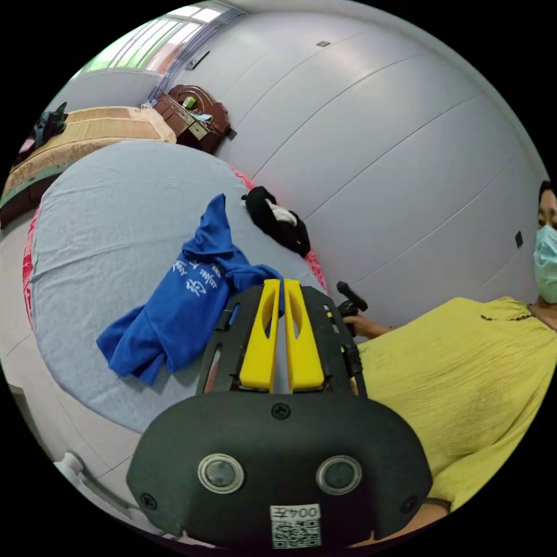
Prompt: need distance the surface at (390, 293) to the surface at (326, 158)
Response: Straight line: 100.2 cm.

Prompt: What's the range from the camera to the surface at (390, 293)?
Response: Close to 97.6 cm.

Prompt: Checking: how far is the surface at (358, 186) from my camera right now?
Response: I'd estimate 84.6 cm.

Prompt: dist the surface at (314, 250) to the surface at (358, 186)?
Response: About 52.4 cm apart.

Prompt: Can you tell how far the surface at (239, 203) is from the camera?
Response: Its depth is about 72.4 cm.

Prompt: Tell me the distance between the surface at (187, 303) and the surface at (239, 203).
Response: Just about 61.1 cm.

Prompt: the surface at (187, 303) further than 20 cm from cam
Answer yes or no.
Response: Yes.

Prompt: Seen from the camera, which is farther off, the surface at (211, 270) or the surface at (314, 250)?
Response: The surface at (314, 250) lies farther out.

